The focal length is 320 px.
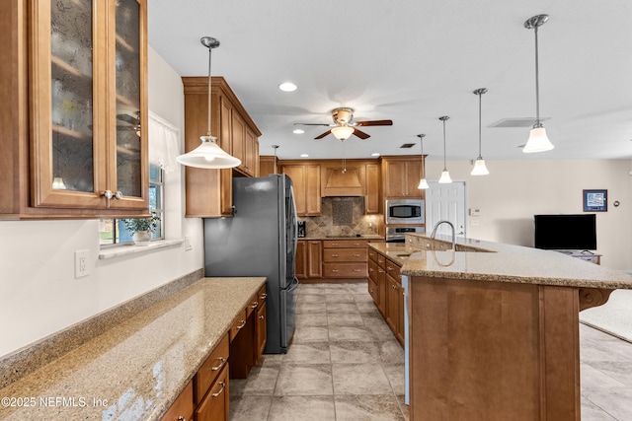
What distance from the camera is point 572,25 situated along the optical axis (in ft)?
6.16

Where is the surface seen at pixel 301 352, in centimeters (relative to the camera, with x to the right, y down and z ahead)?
(-14, 135, 302)

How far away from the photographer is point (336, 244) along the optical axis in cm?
603

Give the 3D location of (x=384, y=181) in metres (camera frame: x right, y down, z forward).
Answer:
(1.29, -0.54, 6.02)

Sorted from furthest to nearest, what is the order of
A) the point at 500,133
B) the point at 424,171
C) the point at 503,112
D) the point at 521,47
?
1. the point at 424,171
2. the point at 500,133
3. the point at 503,112
4. the point at 521,47

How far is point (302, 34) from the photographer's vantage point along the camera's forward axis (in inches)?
77.3

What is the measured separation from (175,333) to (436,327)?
52.3 inches

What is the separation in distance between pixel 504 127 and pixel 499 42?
7.86 feet

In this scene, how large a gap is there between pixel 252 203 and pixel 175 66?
1247 millimetres

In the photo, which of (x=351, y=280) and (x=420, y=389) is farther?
(x=351, y=280)

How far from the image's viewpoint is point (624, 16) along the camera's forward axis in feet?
5.89

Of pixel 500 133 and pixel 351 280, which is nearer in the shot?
pixel 500 133

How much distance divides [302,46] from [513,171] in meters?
6.21

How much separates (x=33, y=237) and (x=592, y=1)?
9.28 ft

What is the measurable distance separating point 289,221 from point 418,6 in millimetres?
1986

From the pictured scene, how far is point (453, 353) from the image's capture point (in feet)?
5.50

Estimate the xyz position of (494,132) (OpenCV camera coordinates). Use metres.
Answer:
(2.44, -1.07, 4.37)

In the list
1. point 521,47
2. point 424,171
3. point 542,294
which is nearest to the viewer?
point 542,294

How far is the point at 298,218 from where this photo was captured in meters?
6.55

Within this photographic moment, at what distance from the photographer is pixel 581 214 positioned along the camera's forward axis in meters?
6.41

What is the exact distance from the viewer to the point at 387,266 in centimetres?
347

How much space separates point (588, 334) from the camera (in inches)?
133

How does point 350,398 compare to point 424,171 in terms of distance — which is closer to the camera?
point 350,398
